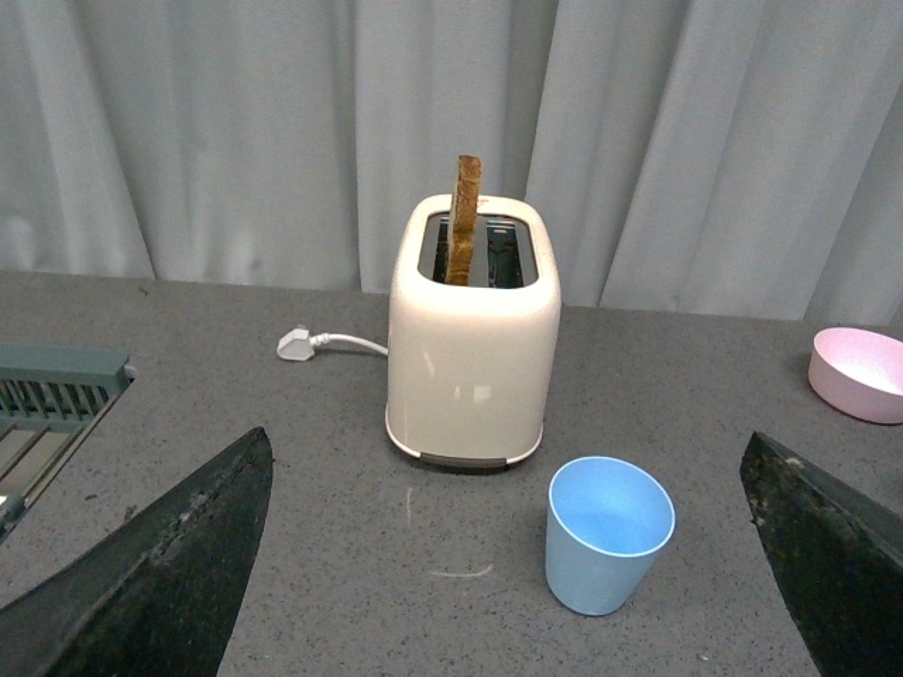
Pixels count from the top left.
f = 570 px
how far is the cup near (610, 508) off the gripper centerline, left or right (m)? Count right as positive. 0.102
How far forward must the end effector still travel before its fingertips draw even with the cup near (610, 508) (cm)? 20.7
